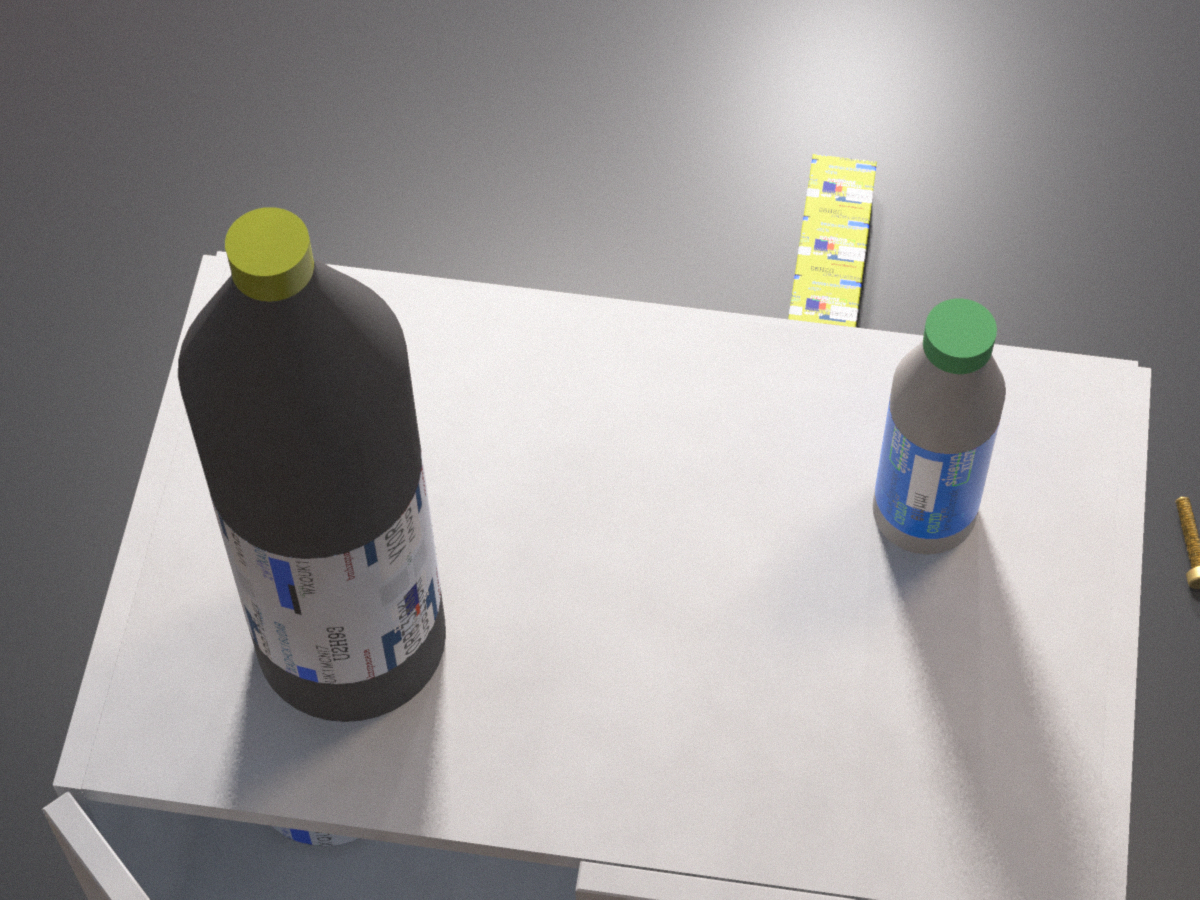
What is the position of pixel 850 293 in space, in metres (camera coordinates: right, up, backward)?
(0.177, 0.111, -1.784)

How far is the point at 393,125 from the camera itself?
6.280 feet

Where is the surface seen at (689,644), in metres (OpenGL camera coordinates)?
(0.041, -0.089, -1.159)

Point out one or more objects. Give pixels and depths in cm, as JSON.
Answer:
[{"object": "bolt", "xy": [1190, 540], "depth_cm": 170.8}]

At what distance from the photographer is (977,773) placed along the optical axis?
1.125 metres

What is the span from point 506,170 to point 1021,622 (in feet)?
2.712

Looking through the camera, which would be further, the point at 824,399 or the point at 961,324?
the point at 824,399

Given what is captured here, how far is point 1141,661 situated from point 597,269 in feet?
1.585

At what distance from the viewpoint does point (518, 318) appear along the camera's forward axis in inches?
49.33

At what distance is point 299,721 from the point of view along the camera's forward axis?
3.745ft

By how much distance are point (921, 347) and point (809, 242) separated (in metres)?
0.731

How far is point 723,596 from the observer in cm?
117.2

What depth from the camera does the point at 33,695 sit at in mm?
1672

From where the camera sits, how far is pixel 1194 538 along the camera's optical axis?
1.708m

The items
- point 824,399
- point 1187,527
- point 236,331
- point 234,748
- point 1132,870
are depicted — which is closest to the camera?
point 236,331

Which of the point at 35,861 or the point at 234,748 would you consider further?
the point at 35,861

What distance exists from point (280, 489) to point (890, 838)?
0.330 m

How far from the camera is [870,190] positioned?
183.0cm
